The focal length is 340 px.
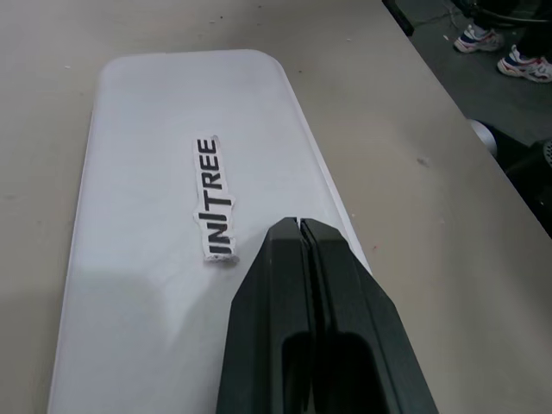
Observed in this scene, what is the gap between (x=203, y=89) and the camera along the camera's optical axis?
14.4 centimetres

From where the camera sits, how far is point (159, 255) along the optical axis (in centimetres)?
9.7

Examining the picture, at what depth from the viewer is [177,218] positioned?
10.5 cm

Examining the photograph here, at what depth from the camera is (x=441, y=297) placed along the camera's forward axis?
135 millimetres

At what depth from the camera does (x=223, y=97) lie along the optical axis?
141 millimetres

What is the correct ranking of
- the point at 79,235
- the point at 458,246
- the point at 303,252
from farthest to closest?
the point at 458,246 > the point at 79,235 > the point at 303,252

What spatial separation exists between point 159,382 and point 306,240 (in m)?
0.05

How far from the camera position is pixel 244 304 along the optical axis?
0.218 ft

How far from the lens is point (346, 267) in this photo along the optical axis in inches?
2.75

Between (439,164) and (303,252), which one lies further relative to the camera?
(439,164)

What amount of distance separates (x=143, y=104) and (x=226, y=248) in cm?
7.6

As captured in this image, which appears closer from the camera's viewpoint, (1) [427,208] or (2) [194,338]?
(2) [194,338]

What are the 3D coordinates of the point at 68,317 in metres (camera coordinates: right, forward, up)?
(-0.054, 0.088, -0.029)

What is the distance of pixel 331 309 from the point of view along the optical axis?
0.06 metres

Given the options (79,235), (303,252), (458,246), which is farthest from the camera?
(458,246)

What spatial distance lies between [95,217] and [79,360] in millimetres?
42

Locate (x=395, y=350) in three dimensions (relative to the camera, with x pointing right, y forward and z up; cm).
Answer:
(2.1, 5.9, -2.5)

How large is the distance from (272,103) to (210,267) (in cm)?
8.0

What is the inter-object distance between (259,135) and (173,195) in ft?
0.13

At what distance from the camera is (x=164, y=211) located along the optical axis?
106 millimetres

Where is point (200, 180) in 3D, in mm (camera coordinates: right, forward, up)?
(-25, 114, 9)

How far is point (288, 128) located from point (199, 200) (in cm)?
4.9
